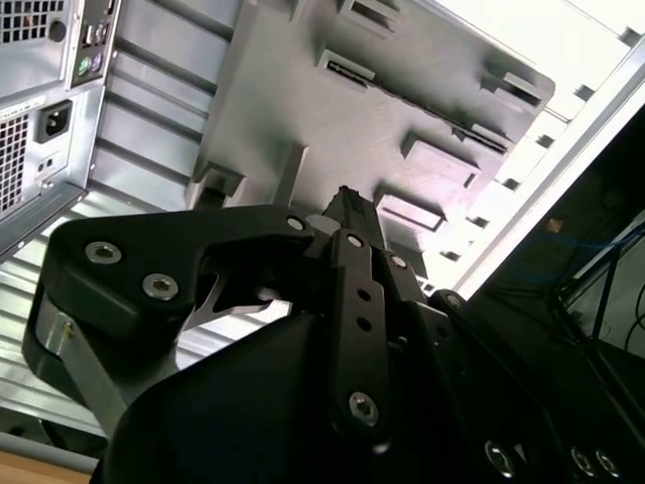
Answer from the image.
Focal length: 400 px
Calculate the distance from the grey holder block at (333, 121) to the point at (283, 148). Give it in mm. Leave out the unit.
43
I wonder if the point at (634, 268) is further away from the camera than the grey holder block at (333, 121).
Yes
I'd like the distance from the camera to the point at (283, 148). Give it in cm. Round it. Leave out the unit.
30
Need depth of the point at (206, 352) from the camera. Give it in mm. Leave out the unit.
436
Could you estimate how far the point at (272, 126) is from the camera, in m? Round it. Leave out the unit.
0.30
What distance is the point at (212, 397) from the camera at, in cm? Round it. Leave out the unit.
6
